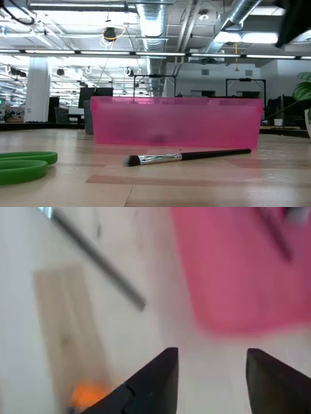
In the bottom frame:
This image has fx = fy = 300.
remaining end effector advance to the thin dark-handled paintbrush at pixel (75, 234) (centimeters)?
around 14.9 cm
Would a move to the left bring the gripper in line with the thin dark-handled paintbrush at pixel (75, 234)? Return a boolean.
true
